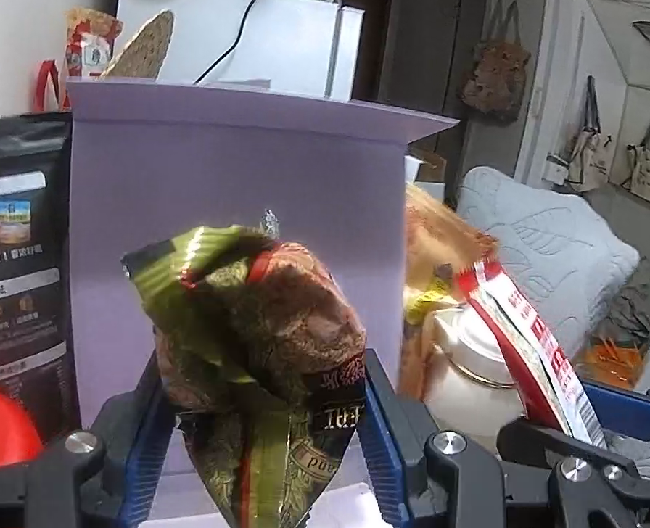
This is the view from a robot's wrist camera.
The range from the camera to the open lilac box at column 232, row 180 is 25.5 centimeters.
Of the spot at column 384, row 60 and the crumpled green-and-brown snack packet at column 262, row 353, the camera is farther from the spot at column 384, row 60.
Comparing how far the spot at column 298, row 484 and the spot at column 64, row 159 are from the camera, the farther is the spot at column 64, row 159.
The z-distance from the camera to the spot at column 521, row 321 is 15.0 centimeters.
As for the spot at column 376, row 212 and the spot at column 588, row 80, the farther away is the spot at column 588, row 80.
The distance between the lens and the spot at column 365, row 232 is 30.1 centimeters.
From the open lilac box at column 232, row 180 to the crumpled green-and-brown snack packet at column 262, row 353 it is 18.9 centimeters.
